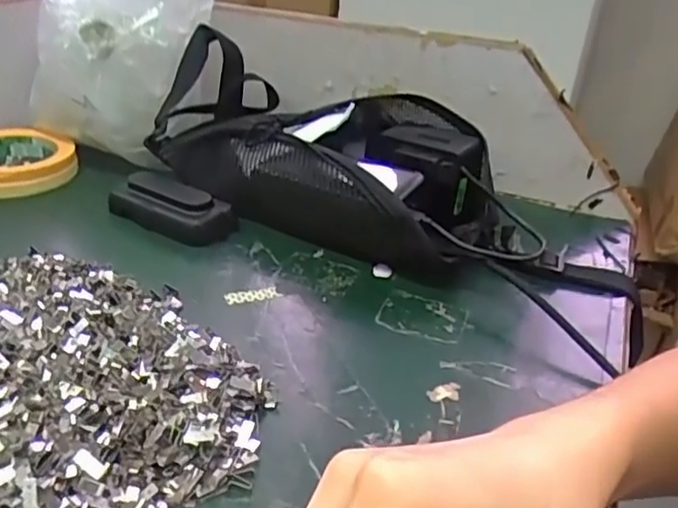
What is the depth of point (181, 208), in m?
0.498
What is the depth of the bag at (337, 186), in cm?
53.9
